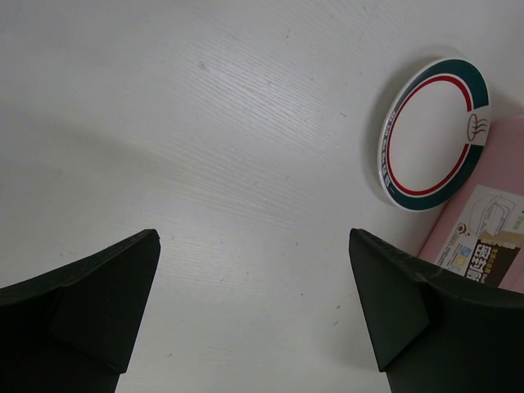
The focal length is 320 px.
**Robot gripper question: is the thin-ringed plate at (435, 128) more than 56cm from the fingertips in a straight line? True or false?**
false

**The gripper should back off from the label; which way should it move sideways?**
left

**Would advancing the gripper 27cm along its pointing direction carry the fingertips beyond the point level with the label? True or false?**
true

